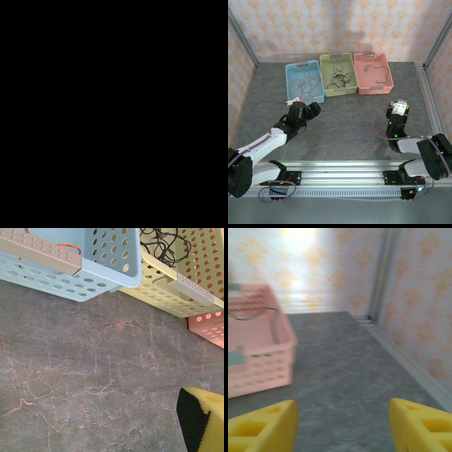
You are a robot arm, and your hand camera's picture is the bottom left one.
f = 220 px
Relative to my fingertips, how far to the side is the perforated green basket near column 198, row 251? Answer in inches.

Right: 7.7 inches.

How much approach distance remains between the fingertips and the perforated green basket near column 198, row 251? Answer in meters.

0.332 meters.

